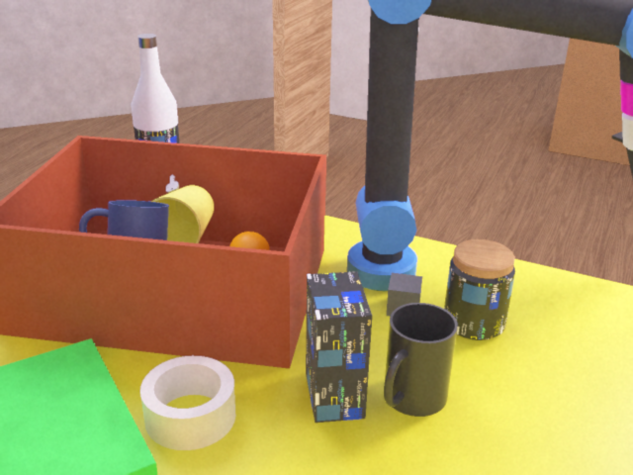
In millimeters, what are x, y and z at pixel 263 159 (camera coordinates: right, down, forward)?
(-81, -120, 1119)

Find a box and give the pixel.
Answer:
(337, 345)

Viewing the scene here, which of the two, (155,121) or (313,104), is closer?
(155,121)

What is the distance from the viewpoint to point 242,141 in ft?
11.132

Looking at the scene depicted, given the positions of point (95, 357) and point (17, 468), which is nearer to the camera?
point (17, 468)

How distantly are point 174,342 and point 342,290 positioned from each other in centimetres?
25.7

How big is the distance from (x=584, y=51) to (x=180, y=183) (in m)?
2.450

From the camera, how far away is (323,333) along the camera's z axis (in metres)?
0.786

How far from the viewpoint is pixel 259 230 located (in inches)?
46.55

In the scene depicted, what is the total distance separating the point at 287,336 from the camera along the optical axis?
0.909m

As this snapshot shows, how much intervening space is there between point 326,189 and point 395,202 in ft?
6.346

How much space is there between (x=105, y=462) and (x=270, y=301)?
26.0 cm

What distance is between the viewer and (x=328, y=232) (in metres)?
1.245

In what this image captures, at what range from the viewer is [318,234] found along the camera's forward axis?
1.103 m

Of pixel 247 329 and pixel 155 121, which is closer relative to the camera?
pixel 247 329

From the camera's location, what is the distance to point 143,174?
116.5cm

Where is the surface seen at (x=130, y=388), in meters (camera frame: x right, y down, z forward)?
(-0.230, 0.186, 0.897)

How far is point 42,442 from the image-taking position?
79.0 centimetres
